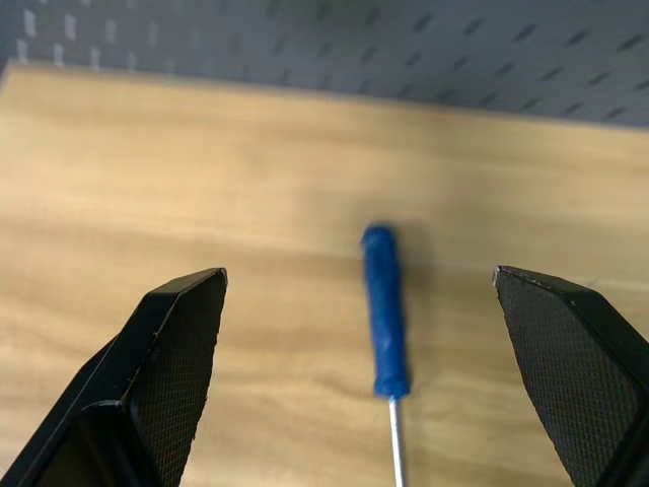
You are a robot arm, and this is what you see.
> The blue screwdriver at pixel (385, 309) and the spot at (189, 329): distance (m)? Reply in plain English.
From the blue screwdriver at pixel (385, 309) to the spot at (189, 329) it is 0.133 m.
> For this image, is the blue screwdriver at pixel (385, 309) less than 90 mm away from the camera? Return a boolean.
False
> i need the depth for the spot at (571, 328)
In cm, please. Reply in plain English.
From where the picture was taken, the spot at (571, 328) is about 7.2 cm away.
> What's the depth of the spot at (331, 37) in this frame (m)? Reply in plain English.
The distance from the camera to the spot at (331, 37) is 0.220 m.
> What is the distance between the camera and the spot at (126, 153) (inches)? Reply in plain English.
The depth of the spot at (126, 153) is 9.4 in.
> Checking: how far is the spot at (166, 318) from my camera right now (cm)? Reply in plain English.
The z-distance from the camera to the spot at (166, 318) is 6.9 cm.
